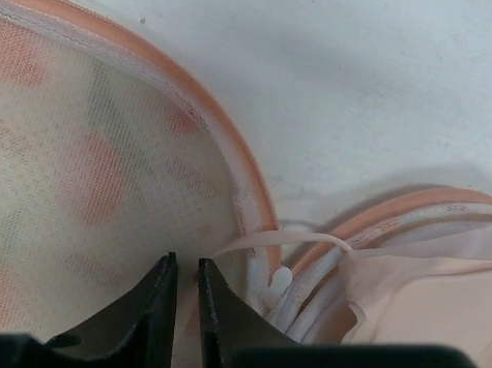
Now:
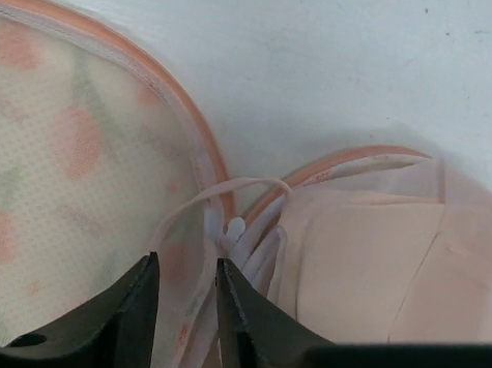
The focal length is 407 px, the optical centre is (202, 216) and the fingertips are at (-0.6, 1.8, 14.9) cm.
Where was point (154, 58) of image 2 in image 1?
[196, 78]
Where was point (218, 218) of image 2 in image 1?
[262, 269]
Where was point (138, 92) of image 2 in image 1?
[172, 118]
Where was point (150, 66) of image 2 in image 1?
[190, 88]
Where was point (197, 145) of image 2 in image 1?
[241, 184]
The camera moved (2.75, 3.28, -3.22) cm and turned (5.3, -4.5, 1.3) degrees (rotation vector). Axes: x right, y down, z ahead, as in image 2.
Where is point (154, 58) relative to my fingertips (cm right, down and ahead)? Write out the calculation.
Match in image 1: (196, 78)
Lens distortion: small
Corrected for the turn = (196, 78) rotated by (-5.3, 4.5, -1.3) degrees = (225, 118)
Parallax in x = 225 − 154 = 71 px
Pixels from centre = 225 − 202 = 23 px
Depth = (focal length × move right − pixels from centre × move ahead) ÷ parallax = (407 × 2.75 − 23 × (-3.22)) ÷ 71 = (1119.25 − (-74.06)) ÷ 71 = 1193.31 ÷ 71 = 16.8 cm
Right of the camera = (x − centre x) × depth ÷ focal length = (154 − 202) × 16.8 ÷ 407 = -2.0 cm
Down from the camera = (y − centre y) × depth ÷ focal length = (58 − 216) × 16.8 ÷ 407 = -6.5 cm
Offset = (right, down, depth) − fingertips = (-2.0, -6.5, 16.8) − (-0.6, 1.8, 14.9) = (-1.4, -8.3, 1.9) cm
Between the fingers? no
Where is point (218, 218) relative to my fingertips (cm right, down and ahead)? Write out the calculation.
Match in image 1: (262, 269)
Lens distortion: small
Corrected for the turn = (262, 269) rotated by (-5.3, 4.5, -1.3) degrees = (298, 307)
Parallax in y = 307 − 218 = 89 px
Pixels from centre = 307 − 216 = 91 px
Depth = (focal length × move down − pixels from centre × move ahead) ÷ parallax = (407 × 3.28 − 91 × (-3.22)) ÷ 89 = (1334.96 − (-293.02)) ÷ 89 = 1627.98 ÷ 89 = 18.3 cm
Right of the camera = (x − centre x) × depth ÷ focal length = (218 − 202) × 18.3 ÷ 407 = 0.7 cm
Down from the camera = (y − centre y) × depth ÷ focal length = (218 − 216) × 18.3 ÷ 407 = 0.1 cm
Offset = (right, down, depth) − fingertips = (0.7, 0.1, 18.3) − (-0.6, 1.8, 14.9) = (1.3, -1.7, 3.4) cm
Between the fingers? no
